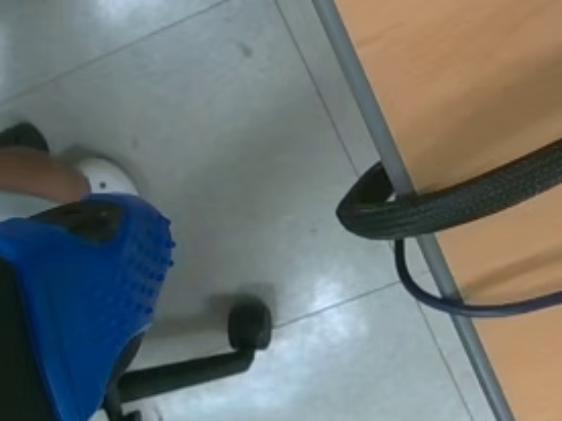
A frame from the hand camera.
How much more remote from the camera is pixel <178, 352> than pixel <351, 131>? 0.18 m
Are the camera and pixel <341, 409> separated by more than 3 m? no
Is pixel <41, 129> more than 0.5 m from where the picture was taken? yes
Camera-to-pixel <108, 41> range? 1.14 m
